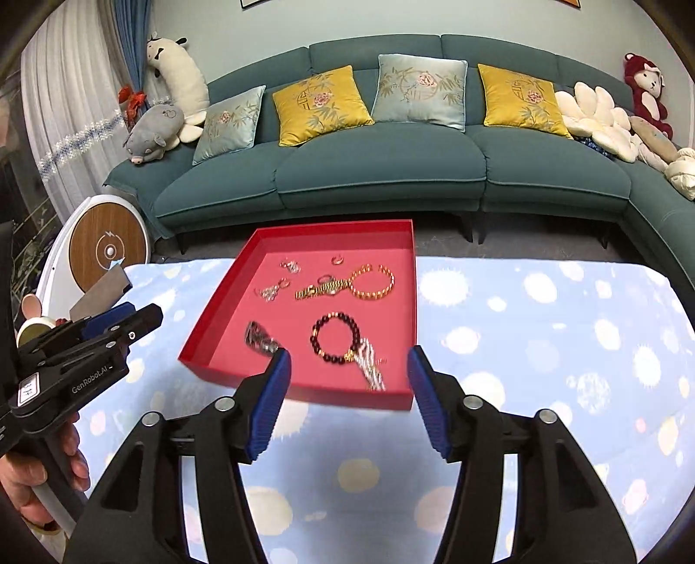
- Estimate how far from the lens the silver watch at pixel (261,339) is. (Unit: centimeters) Leave out the unit.
= 29.0
- Estimate how far from the lens the gold watch at pixel (324,289) is. (Unit: centimeters) Leave out the unit.
= 34.0
- Estimate how far from the lens the red tray at pixel (217,313) is. (Unit: centimeters) Leave out the unit.
= 30.6
- Estimate how far from the lens the blue spotted cloth at pixel (543,330) is. (Unit: centimeters) Leave out the unit.
= 24.0
